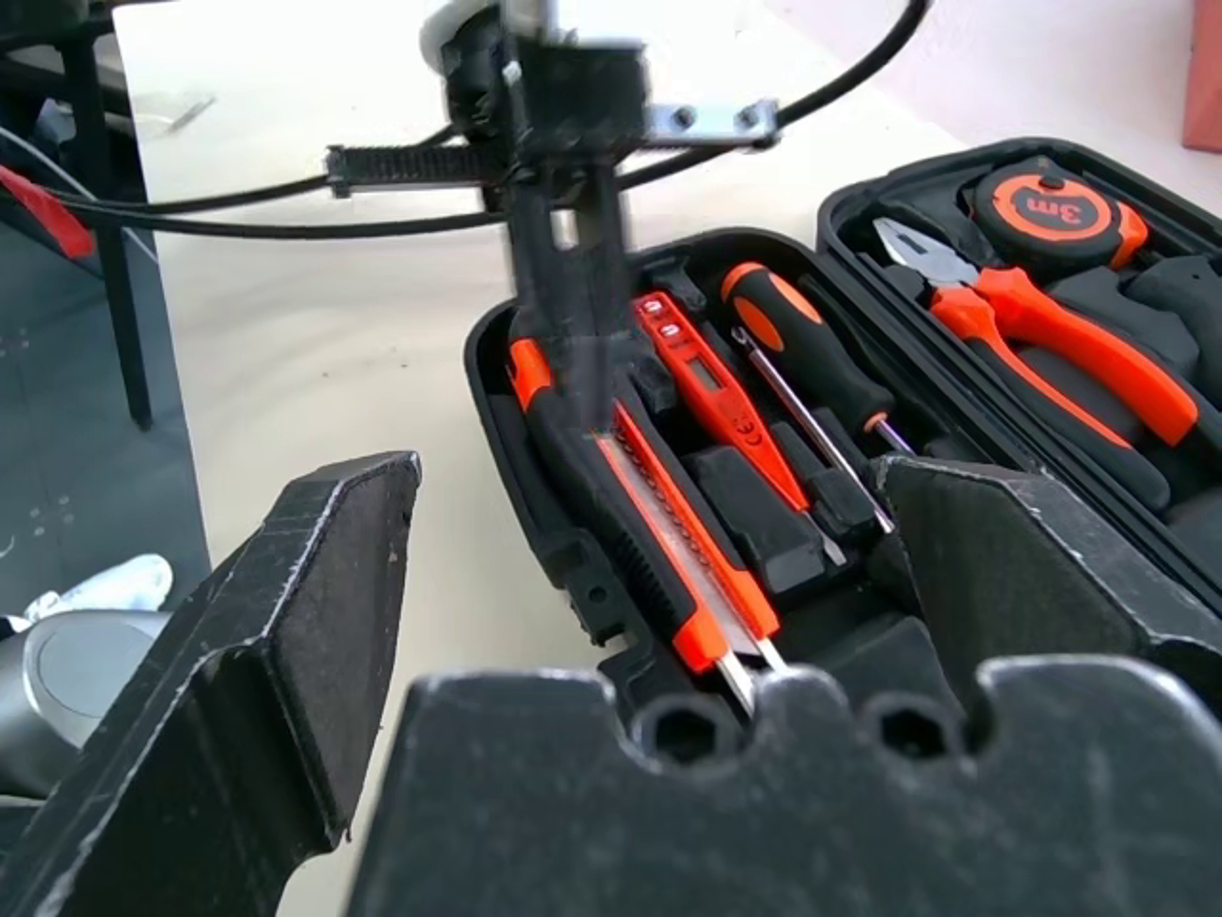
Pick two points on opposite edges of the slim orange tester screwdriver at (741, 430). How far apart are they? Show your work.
True span: about 1.5 cm
Edges: (722, 443), (760, 418)
Span in the image = sqrt((760 - 722)^2 + (443 - 418)^2) = 45 px
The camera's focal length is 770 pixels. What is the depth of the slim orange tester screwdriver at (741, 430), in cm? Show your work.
Distance = focal length * true span / span in the image = 770 * 1.5 / 45 = 25.7 cm
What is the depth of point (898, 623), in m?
0.20
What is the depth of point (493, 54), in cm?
18.8
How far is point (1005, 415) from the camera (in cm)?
23.8
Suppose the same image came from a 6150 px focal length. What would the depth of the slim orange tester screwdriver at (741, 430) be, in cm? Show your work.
Distance = focal length * true span / span in the image = 6150 * 1.5 / 45 = 205.0 cm
